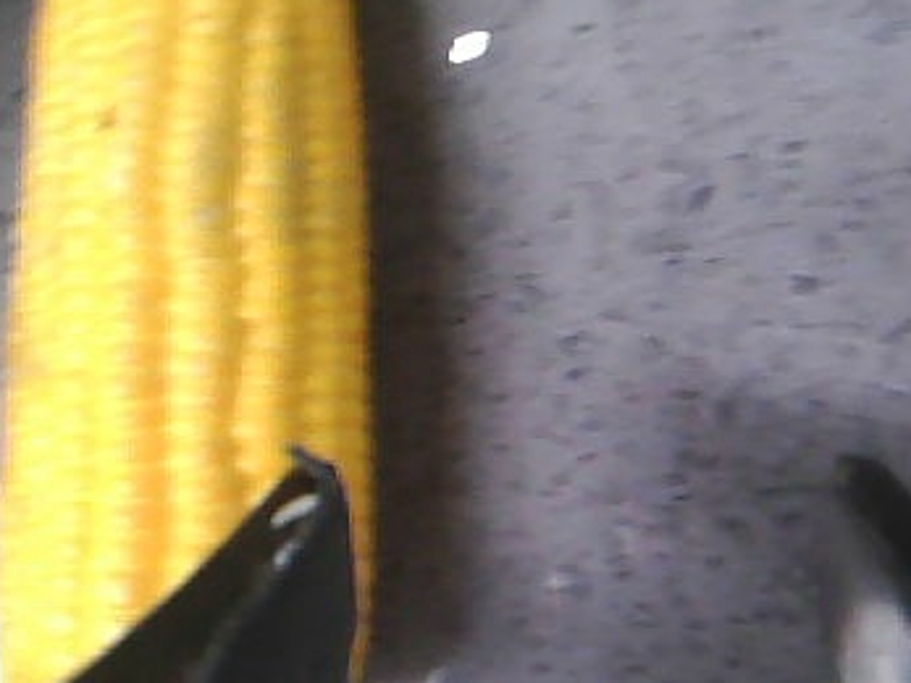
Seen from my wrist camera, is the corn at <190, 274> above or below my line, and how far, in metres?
Up 0.006 m
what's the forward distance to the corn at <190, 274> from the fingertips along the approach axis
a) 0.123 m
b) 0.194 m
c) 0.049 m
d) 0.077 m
c
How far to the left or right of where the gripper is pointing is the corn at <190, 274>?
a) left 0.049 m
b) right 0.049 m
a
